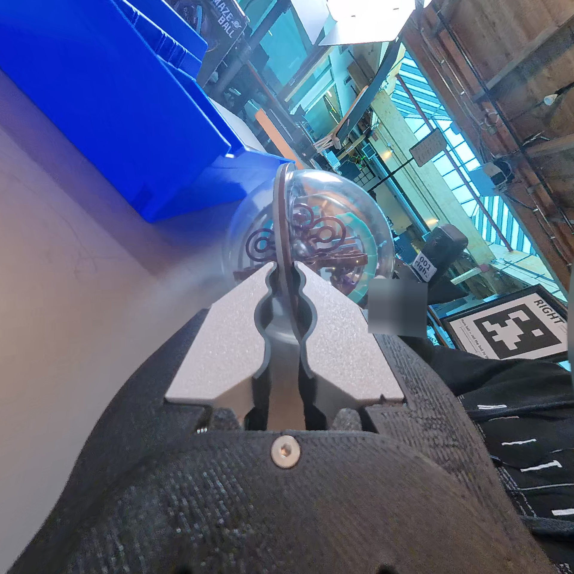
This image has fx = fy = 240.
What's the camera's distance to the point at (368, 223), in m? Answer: About 0.174 m from the camera.
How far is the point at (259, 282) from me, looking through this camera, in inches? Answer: I'd estimate 4.4 in.
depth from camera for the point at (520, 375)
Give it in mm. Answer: That's 373 mm.
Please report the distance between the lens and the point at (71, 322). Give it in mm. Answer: The camera is 129 mm from the point at (71, 322).
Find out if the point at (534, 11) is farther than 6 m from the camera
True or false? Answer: false
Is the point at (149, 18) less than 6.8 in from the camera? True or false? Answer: false
